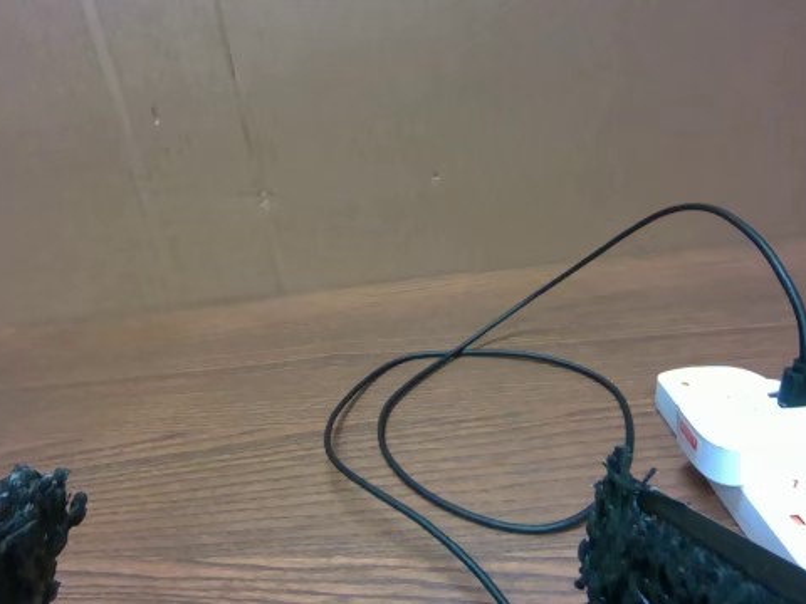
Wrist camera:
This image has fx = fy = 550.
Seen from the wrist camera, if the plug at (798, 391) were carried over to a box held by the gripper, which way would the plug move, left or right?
left
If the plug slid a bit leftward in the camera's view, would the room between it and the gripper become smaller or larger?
smaller
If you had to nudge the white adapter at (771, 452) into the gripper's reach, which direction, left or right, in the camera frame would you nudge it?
left
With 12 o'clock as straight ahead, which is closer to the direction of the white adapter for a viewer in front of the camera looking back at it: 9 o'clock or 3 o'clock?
9 o'clock
